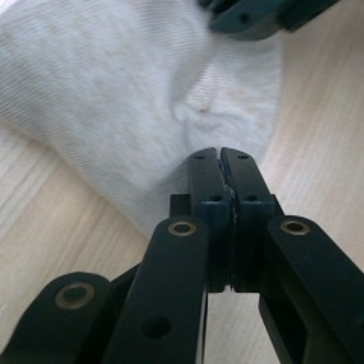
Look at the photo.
the depth at the surface at <231, 346> (inches)? Roughly is fine. -> 5 inches
Find the depth of the cloth seen at <125, 99>. Give it in inches. Roughly is fine. -> 4 inches
Between the surface at <29, 43> and the cloth seen at <125, 99>, what's the distance (inches)? Roughly is fine. -> 1 inch
Next, the distance between the surface at <226, 165> and the surface at <341, 33>. Give it in inches. Roughly is fine. -> 4 inches
distance from the surface at <135, 70> to the surface at <50, 331> (inches)? Roughly is fine. -> 3 inches
The surface at <341, 33> is how far from the camera (inches)? Roughly is fine. -> 6 inches
Can you measure the surface at <231, 346> to the surface at <5, 157> (inches)? Roughly is fine. -> 4 inches
